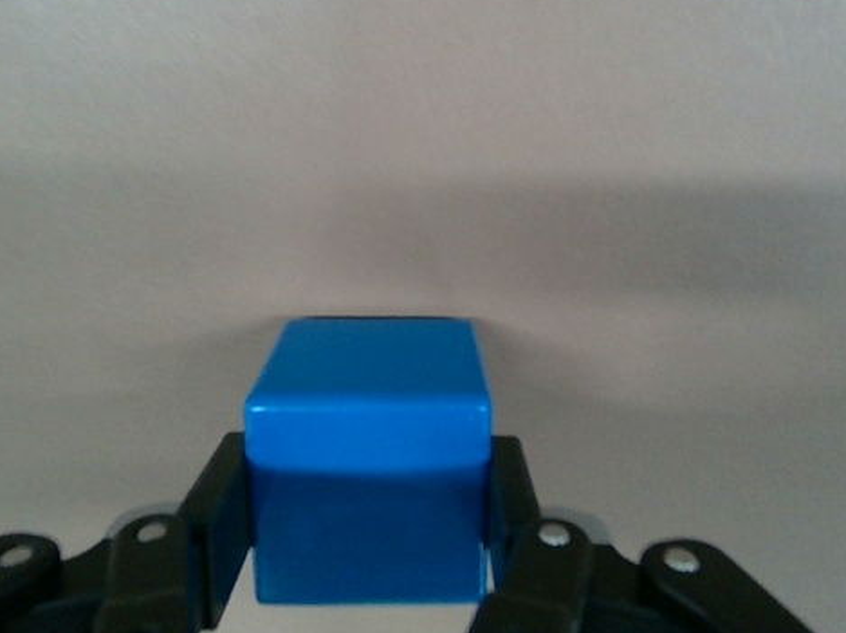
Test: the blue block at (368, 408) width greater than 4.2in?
no
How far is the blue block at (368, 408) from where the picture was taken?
The blue block at (368, 408) sits about 143mm away.
